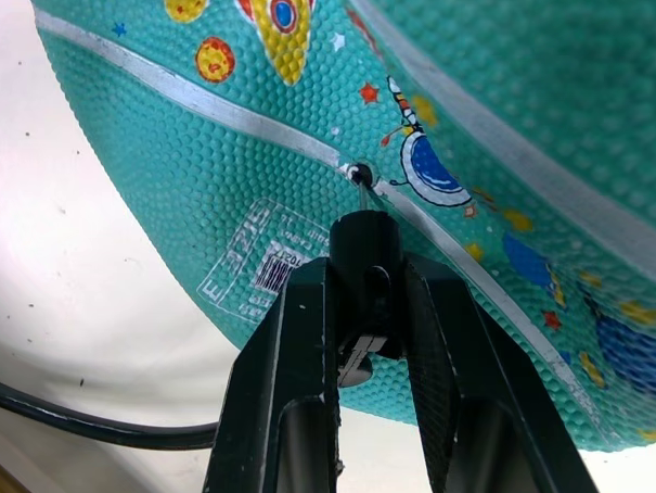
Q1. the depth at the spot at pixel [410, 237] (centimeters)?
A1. About 10.6 centimeters

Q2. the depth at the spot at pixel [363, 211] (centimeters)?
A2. About 9.6 centimeters

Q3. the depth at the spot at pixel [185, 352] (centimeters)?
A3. About 17.9 centimeters

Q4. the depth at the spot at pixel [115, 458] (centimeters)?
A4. About 17.4 centimeters

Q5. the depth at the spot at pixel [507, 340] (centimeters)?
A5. About 6.9 centimeters

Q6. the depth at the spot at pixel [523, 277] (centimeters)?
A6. About 9.4 centimeters

